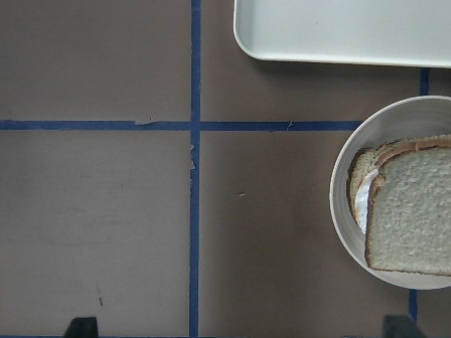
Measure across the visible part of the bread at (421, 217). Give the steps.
True span ≈ 12.9 cm
Edge pixels: (421, 139), (421, 273)
Apparent span = 273 - 139 = 134 px
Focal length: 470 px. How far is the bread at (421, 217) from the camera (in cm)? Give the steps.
Distance = focal length · true span / apparent span = 470 · 12.9 / 134 = 45.2 cm
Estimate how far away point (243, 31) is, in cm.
48.5
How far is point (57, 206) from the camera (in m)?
0.51
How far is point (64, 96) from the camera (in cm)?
49.6
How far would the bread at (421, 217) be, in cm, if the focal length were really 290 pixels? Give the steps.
Distance = focal length · true span / apparent span = 290 · 12.9 / 134 = 27.9 cm
